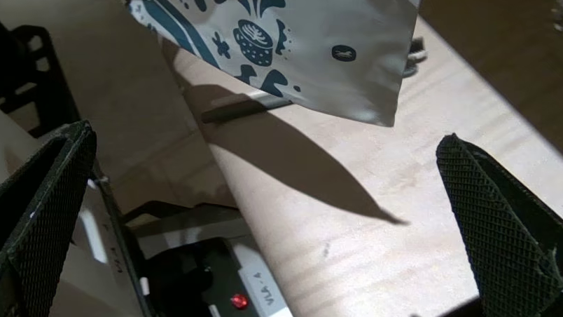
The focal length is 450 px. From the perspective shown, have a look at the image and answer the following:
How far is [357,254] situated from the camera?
1.047 feet

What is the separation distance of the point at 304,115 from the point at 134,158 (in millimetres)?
1015

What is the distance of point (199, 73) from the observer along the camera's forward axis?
402 mm

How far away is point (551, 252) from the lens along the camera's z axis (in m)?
0.084

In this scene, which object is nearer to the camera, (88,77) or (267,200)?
(267,200)

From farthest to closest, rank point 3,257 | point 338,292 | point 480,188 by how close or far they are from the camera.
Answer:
1. point 338,292
2. point 480,188
3. point 3,257

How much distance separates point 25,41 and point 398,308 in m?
0.579

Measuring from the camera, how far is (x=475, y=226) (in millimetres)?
105

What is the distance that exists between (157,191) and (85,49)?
61.8 cm

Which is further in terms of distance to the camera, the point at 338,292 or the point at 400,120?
the point at 400,120

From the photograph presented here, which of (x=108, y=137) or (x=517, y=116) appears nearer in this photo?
(x=517, y=116)

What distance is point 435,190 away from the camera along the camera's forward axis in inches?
12.95

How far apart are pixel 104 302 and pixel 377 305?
23.4 centimetres

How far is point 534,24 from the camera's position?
37.2 centimetres

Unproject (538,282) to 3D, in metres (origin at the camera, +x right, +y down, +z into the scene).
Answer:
(0.044, 0.022, 0.084)

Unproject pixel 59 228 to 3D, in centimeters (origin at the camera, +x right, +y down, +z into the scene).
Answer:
(-4.8, 1.5, 9.3)

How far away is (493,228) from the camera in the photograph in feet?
0.322

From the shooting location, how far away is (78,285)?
1.138 ft

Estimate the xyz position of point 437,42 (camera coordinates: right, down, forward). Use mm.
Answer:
(123, -93, 379)

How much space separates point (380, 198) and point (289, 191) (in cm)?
6.5

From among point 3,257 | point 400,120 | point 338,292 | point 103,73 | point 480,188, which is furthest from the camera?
point 103,73

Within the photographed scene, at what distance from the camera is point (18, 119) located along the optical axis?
1.765 ft

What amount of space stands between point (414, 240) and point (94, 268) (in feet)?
0.892
